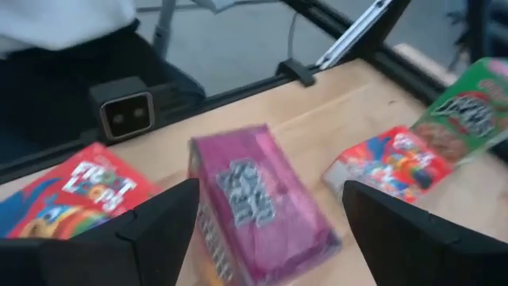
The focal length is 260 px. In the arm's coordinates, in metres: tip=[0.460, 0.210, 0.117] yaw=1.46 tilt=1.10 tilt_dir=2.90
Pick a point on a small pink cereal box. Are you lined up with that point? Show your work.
Small pink cereal box: pixel (258, 210)
Spot straight below the gripper: (275, 190)
Error right in the image ≈ -0.007 m
Error up in the image ≈ -0.010 m
Image right, in the arm's axes = (cos(yaw), sin(yaw)) = (cos(1.46), sin(1.46)) = (0.111, 0.994)
Image up, in the arm's axes = (-sin(yaw), cos(yaw)) = (-0.994, 0.111)
Move = error right × image right + error up × image up = -0.007 × (0.111, 0.994) + (-0.010) × (-0.994, 0.111) = (0.009, -0.008) m
Goal = tip + move = (0.460, 0.210) + (0.009, -0.008) = (0.469, 0.202) m
Length of the move = √(0.009² + (-0.008)²) = 0.012 m
Lined up (within 0.02 m)? 0.012 < 0.02, so yes
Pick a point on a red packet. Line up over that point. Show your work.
Red packet: pixel (75, 191)
Spot straight below the gripper: (275, 190)
Error right in the image ≈ -0.112 m
Error up in the image ≈ 0.031 m
Image right, in the arm's axes = (cos(yaw), sin(yaw)) = (cos(1.46), sin(1.46)) = (0.111, 0.994)
Image up, in the arm's axes = (-sin(yaw), cos(yaw)) = (-0.994, 0.111)
Move = error right × image right + error up × image up = -0.112 × (0.111, 0.994) + 0.031 × (-0.994, 0.111) = (-0.043, -0.108) m
Goal = tip + move = (0.460, 0.210) + (-0.043, -0.108) = (0.417, 0.102) m
Length of the move = √((-0.043)² + (-0.108)²) = 0.116 m
Lined up before the move (within 0.02 m)? 0.116 ≥ 0.02, so no
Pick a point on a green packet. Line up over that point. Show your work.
Green packet: pixel (468, 107)
Spot straight below the gripper: (275, 190)
Error right in the image ≈ 0.257 m
Error up in the image ≈ 0.169 m
Image right, in the arm's axes = (cos(yaw), sin(yaw)) = (cos(1.46), sin(1.46)) = (0.111, 0.994)
Image up, in the arm's axes = (-sin(yaw), cos(yaw)) = (-0.994, 0.111)
Move = error right × image right + error up × image up = 0.257 × (0.111, 0.994) + 0.169 × (-0.994, 0.111) = (-0.139, 0.274) m
Goal = tip + move = (0.460, 0.210) + (-0.139, 0.274) = (0.321, 0.484) m
Length of the move = √((-0.139)² + 0.274²) = 0.307 m
Lined up before the move (within 0.02 m)? 0.307 ≥ 0.02, so no
